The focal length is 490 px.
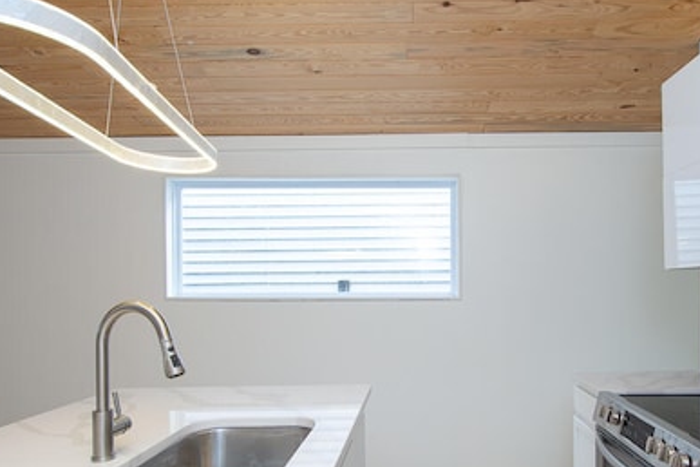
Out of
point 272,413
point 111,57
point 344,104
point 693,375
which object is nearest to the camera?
point 111,57

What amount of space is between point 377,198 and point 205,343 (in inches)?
55.0

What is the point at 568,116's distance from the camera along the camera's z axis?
2840 millimetres

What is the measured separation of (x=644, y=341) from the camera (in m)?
2.82

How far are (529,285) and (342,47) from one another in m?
1.69

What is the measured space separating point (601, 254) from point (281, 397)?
217 centimetres

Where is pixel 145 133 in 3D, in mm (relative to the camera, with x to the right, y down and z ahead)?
(-1221, -587, 3255)

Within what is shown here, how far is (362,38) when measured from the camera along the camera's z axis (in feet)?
7.91

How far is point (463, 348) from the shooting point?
293 cm

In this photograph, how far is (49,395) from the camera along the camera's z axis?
3190 millimetres

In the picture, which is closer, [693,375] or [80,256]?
[693,375]

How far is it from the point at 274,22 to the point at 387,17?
0.51m

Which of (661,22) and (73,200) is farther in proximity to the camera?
(73,200)

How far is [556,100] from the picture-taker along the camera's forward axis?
2718 millimetres

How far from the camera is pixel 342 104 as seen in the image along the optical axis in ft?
9.37

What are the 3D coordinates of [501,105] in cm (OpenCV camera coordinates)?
(86, -70, 279)

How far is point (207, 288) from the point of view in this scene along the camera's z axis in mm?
3228

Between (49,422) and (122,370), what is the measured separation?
174cm

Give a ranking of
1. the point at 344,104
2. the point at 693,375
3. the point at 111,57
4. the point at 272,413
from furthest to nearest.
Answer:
1. the point at 344,104
2. the point at 693,375
3. the point at 272,413
4. the point at 111,57

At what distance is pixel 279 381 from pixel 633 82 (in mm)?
2596

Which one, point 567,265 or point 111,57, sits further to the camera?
point 567,265

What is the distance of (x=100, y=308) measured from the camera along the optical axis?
10.5 feet

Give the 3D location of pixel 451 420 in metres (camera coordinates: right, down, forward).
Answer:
(0.63, 1.15, 2.88)
